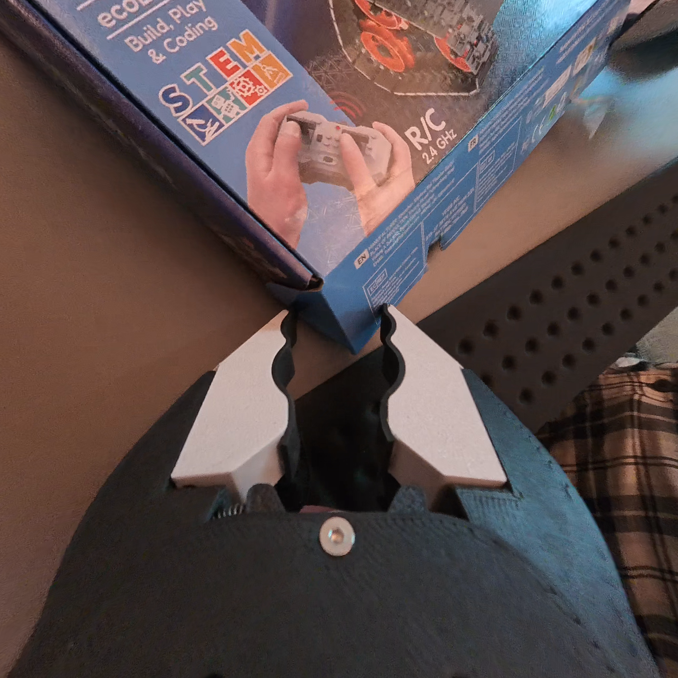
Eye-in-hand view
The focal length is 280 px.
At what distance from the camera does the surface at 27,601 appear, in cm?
about 13 cm

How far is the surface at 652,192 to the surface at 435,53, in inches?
about 9 in

